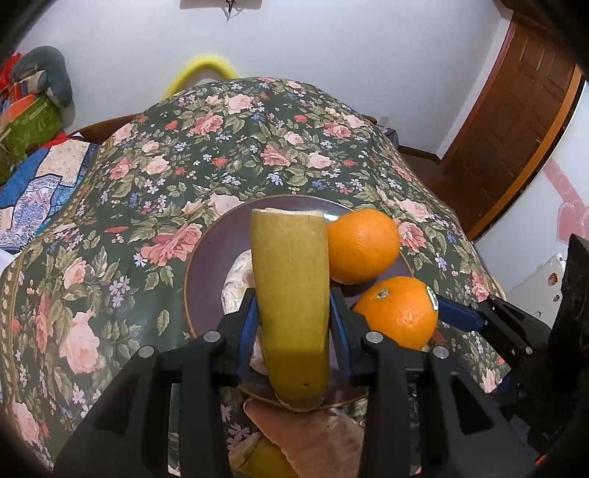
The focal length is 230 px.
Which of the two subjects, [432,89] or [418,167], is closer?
[432,89]

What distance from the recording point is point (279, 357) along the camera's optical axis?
9.6 cm

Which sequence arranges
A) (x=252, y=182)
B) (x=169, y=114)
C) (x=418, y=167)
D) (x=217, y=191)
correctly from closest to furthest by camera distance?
(x=217, y=191)
(x=252, y=182)
(x=169, y=114)
(x=418, y=167)

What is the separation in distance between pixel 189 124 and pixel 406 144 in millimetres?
1953

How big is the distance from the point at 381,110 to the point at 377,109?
4.7cm

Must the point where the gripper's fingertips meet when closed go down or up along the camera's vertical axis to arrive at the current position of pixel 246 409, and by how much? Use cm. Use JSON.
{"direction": "down", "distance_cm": 7.1}

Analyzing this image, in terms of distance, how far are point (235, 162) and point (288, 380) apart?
11.20 inches

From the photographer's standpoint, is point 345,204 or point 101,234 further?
point 345,204

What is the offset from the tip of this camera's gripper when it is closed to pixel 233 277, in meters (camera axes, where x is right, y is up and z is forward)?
(-0.043, 0.007, 0.021)

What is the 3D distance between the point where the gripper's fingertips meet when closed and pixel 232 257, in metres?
0.073

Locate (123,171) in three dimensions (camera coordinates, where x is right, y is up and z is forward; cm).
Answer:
(-26.3, 10.1, 26.4)

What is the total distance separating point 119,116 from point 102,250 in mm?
1348

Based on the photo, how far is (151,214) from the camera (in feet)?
0.745

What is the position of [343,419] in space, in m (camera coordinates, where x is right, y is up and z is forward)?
(0.029, -0.107, 0.099)

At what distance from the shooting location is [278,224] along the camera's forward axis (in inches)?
3.58

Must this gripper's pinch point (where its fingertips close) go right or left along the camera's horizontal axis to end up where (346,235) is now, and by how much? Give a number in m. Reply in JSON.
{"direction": "right", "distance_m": 0.035}

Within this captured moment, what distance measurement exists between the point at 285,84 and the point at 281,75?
83.5cm

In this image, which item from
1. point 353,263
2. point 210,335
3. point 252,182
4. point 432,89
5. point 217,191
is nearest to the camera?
point 210,335

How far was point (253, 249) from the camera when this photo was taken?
0.319 feet

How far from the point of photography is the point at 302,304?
0.092 metres

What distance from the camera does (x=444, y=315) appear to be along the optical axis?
13.5cm

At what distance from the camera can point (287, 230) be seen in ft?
0.298

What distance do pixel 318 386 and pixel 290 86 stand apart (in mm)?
559

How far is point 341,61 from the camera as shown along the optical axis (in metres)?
1.041

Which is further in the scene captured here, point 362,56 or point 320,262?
point 362,56

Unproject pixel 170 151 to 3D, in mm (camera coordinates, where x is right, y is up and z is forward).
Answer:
(-199, 137, 305)

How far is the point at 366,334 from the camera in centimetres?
7.7
